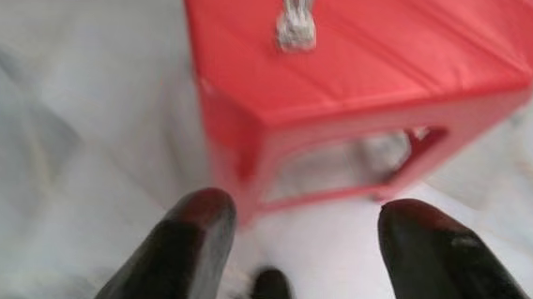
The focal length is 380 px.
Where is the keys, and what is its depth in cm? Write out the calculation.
Pixel: (296, 14)
Edges: (279, 14), (312, 14)
Apparent span = 312 - 279 = 33 px
Real span ≈ 2.2 cm
Depth = focal length * real span / apparent span = 380 * 2.2 / 33 = 25.3 cm
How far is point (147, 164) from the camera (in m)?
0.672
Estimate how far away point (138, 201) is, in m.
0.647
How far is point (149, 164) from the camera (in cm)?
67.1
